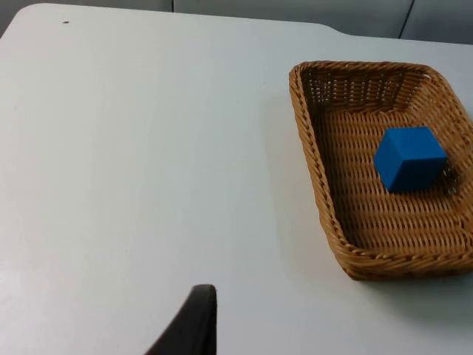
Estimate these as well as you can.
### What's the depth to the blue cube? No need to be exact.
Somewhere near 47 cm.

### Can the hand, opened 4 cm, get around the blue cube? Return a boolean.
false

